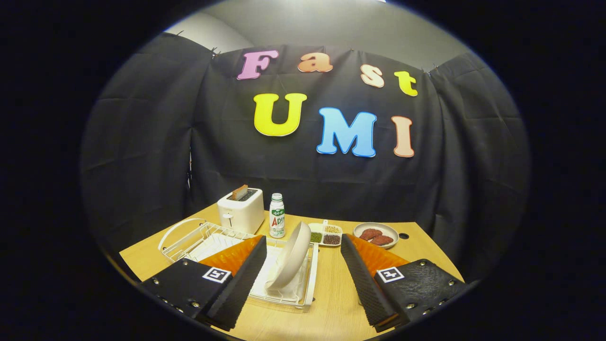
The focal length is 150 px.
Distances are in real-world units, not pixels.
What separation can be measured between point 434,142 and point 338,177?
2.410ft

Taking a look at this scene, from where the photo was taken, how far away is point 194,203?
90.1 cm

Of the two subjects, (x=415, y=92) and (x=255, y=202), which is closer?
(x=255, y=202)

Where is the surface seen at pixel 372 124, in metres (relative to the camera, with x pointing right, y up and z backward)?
(0.387, 0.351, -0.806)

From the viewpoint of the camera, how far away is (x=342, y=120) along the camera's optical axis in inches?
32.15

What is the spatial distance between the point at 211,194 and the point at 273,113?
70.6cm

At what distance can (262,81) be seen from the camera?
80.3 centimetres

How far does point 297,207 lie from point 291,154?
1.162ft

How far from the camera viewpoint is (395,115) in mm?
789

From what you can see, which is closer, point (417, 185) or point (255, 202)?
point (255, 202)

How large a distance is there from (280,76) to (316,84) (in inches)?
9.81

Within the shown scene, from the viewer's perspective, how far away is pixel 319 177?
0.857 m

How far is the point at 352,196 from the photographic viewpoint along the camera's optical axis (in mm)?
845

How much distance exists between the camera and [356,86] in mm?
782

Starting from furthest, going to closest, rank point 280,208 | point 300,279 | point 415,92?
point 415,92
point 280,208
point 300,279

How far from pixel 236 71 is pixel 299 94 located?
0.565 meters

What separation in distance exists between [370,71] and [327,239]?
117.0 centimetres

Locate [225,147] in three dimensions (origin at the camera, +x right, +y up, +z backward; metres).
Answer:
(-0.493, 0.205, -0.836)

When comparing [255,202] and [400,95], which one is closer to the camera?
[255,202]

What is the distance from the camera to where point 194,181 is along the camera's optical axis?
874 mm

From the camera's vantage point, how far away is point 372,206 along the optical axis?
32.94 inches

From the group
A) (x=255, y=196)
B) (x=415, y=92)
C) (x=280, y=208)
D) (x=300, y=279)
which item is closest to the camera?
(x=300, y=279)

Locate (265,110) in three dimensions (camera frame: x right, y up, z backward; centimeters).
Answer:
(-24.2, 45.8, -82.5)
